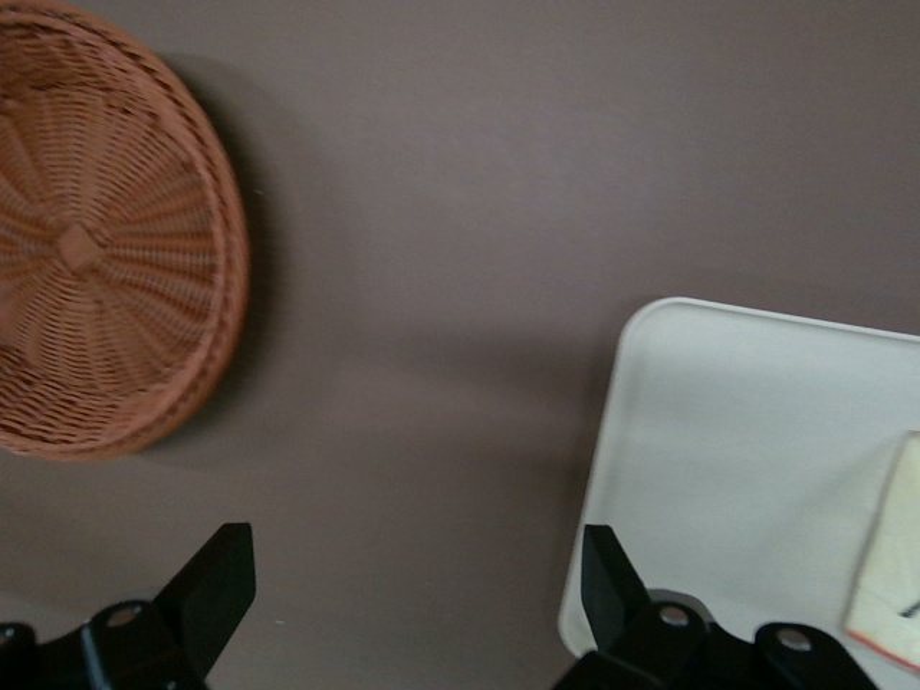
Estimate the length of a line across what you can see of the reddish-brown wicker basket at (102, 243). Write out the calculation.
True size: about 25.8 cm
Opposite edges: (125, 36), (125, 452)
Size in the image = 452 - 36 = 416 px
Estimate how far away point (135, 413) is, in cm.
39.4
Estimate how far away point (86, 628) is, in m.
0.101
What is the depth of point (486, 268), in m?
0.366
